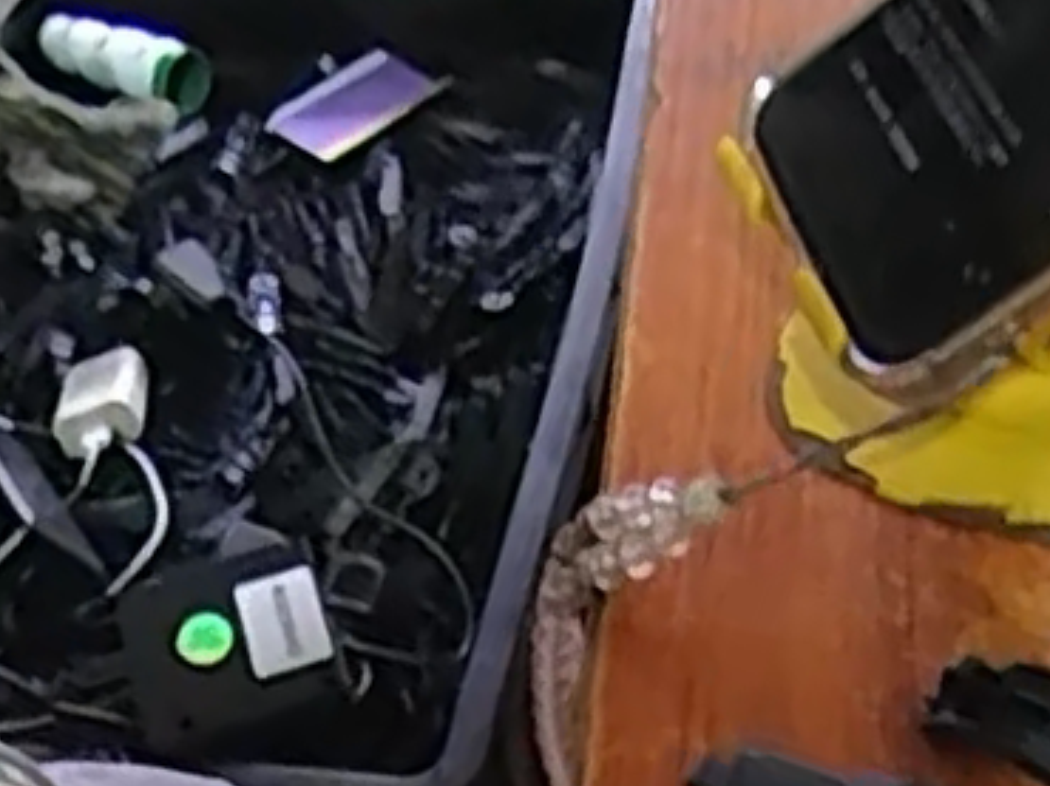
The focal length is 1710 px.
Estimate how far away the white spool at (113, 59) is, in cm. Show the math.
Endpoints: (35, 37), (211, 88)
True span ≈ 11.1 cm
Span in pixels = √((211 − 35)² + (88 − 37)²) = 183 px
Distance from the camera = focal length × true span ÷ span in pixels = 1710 × 11.1 ÷ 183 = 103.7 cm
